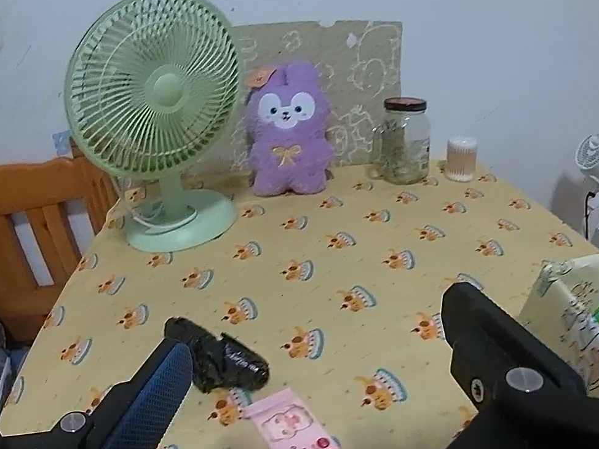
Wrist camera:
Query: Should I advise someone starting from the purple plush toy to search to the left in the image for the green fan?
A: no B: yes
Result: B
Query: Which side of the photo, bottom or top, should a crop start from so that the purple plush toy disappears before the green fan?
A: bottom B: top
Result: A
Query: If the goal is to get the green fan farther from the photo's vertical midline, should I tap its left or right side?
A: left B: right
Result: B
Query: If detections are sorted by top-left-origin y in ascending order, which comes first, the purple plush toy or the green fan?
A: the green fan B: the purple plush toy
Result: A
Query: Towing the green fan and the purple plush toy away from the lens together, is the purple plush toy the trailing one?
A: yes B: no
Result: B
